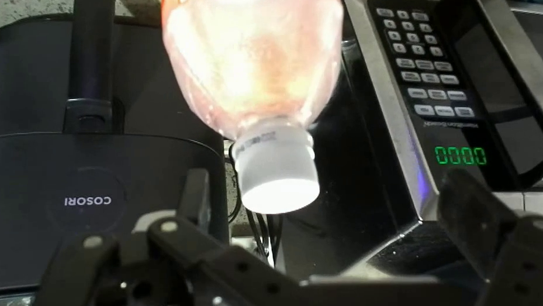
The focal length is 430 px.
> how far is it the bottle at pixel <252, 55> to the spot at pixel <300, 76>
Use cm.
2.2 centimeters
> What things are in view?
A bottle, a Cosori appliance, a microwave, cables and black gripper parts.
> Of the spot at pixel <51, 120> and the bottle at pixel <252, 55>, which one is farther from the camera?
the spot at pixel <51, 120>
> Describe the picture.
A pinkish, translucent bottle with a white cap points down toward a black gripper, with a black Cosori appliance on the left and a microwave on the right.
> The spot at pixel <131, 32> — depth (cm)?
43.6 centimeters
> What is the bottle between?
The bottle is between the black Cosori appliance and the microwave.
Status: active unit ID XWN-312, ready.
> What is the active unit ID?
XWN-312
